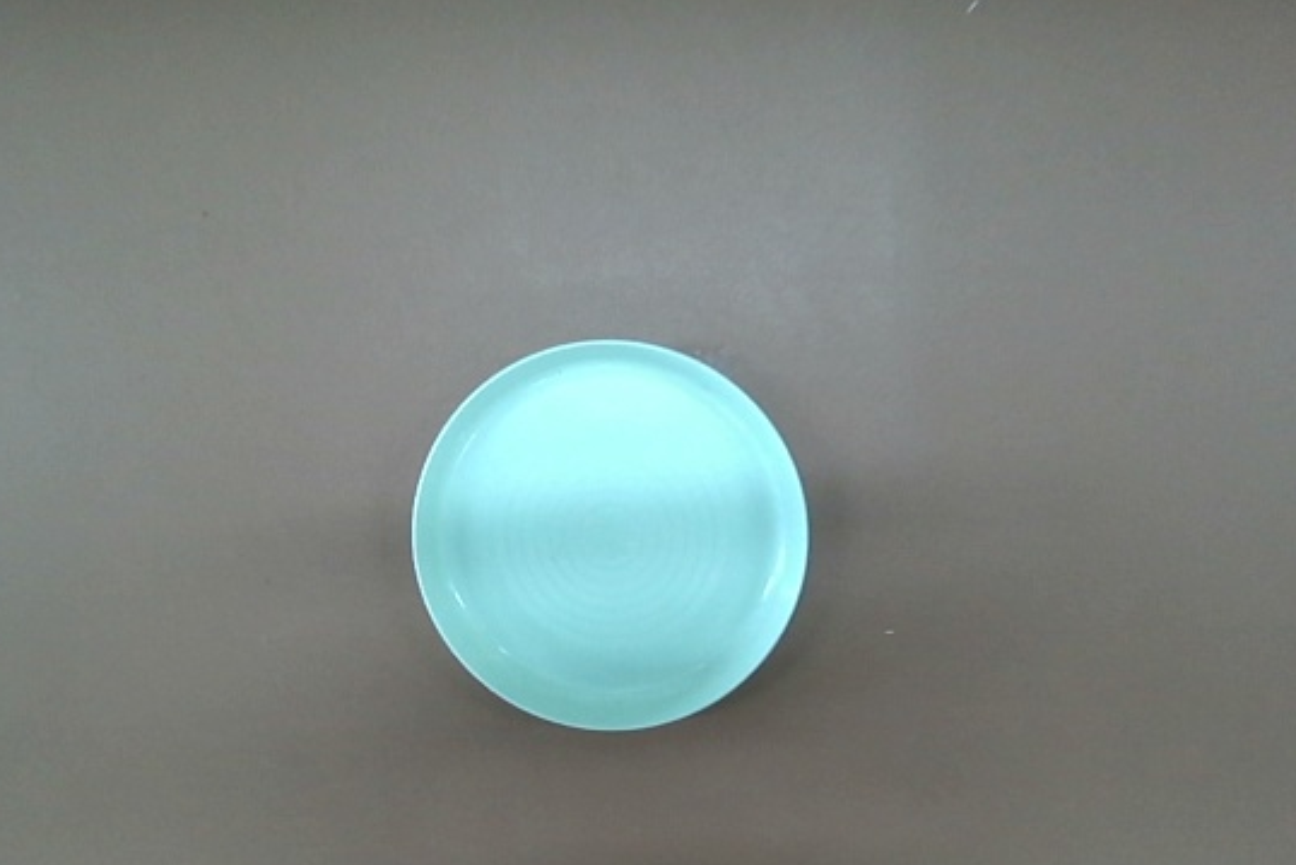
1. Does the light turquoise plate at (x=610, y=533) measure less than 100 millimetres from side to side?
Nope
